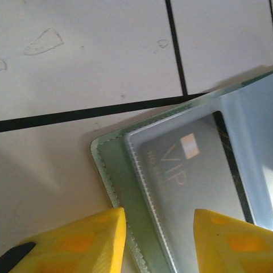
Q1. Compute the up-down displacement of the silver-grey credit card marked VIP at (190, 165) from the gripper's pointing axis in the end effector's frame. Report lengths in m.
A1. up 0.012

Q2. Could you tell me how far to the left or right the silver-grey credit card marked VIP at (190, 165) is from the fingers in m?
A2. right 0.016

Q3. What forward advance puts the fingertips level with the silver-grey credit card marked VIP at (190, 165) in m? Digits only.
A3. 0.023

